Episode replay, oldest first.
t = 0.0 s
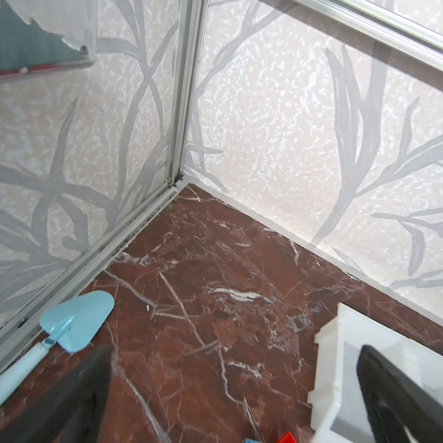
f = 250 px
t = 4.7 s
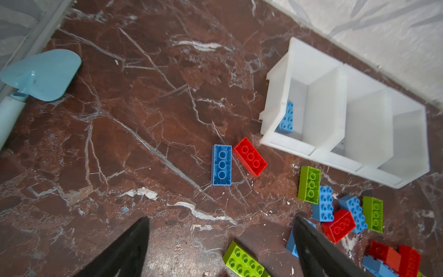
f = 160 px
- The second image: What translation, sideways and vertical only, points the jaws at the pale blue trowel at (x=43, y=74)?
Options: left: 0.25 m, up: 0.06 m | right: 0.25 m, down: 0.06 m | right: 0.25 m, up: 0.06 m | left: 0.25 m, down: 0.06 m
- left: 0.25 m, up: 0.06 m
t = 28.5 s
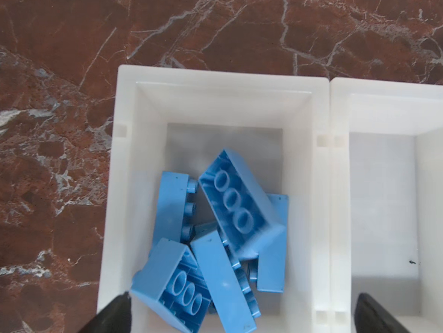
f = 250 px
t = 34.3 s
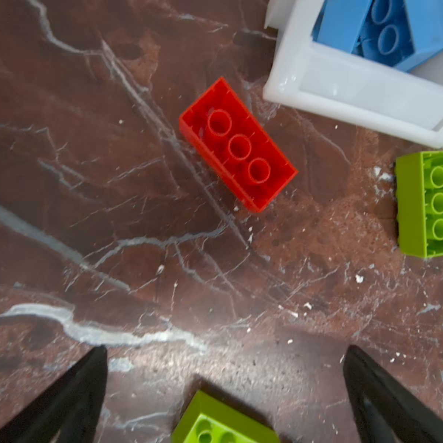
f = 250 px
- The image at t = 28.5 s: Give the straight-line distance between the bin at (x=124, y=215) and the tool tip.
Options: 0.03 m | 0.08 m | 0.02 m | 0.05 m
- 0.08 m
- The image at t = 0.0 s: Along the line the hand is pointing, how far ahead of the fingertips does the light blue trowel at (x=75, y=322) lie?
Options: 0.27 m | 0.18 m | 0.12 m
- 0.18 m
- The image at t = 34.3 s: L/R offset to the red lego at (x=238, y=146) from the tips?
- Right: 0.01 m.
